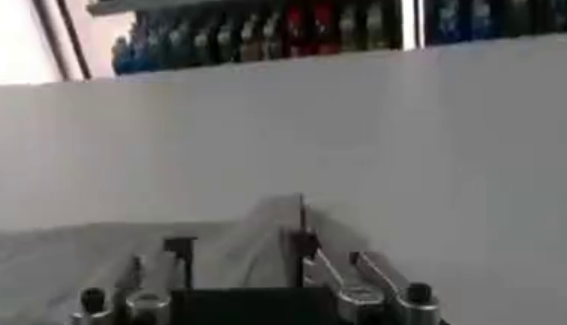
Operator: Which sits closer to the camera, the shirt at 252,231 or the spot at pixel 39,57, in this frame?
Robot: shirt at 252,231
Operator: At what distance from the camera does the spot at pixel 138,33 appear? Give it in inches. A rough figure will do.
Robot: 63
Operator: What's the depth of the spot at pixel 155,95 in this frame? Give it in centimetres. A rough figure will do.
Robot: 62
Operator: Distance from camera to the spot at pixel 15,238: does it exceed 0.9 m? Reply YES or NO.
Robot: NO.
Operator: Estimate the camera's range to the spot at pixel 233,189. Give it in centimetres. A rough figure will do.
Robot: 43
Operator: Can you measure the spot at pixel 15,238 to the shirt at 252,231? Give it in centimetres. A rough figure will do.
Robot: 21
